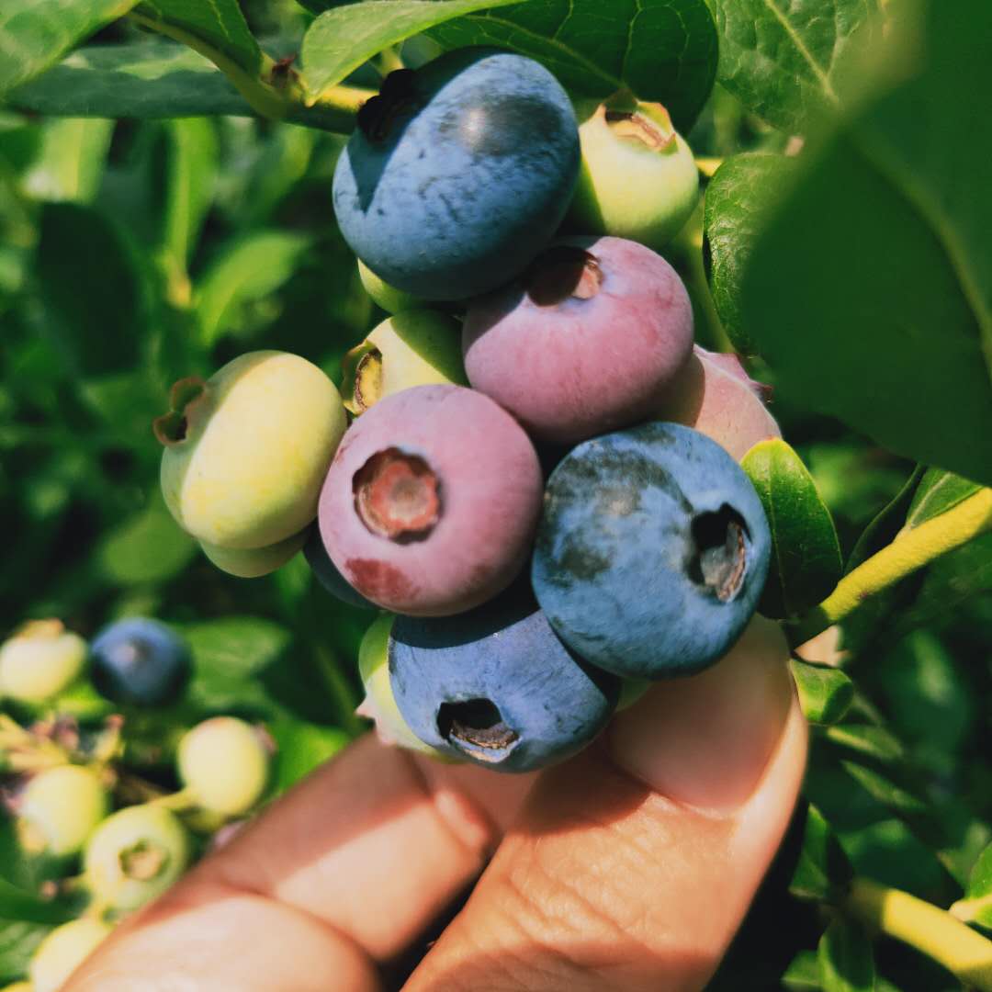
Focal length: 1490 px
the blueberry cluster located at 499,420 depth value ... 10 centimeters.
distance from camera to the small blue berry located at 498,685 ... 11 centimeters.
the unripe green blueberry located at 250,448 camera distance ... 11 centimeters.
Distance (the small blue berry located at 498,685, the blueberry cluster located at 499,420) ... 2 centimeters.
